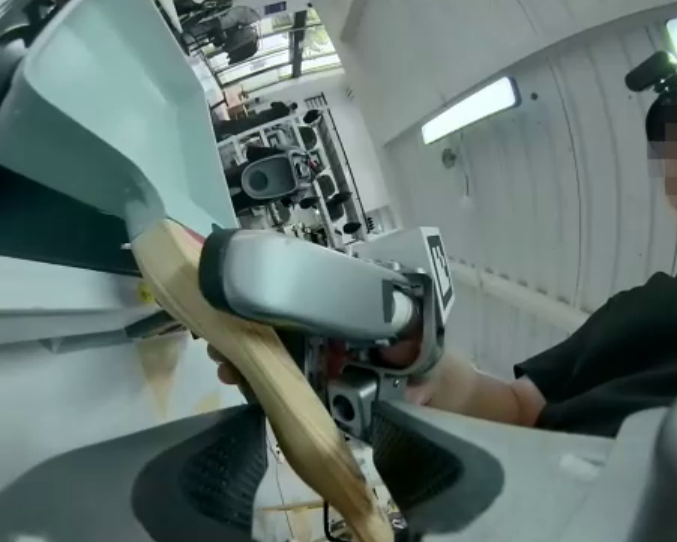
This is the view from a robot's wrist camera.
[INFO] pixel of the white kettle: can't see any white kettle
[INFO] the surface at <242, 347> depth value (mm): 81
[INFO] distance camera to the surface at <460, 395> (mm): 175
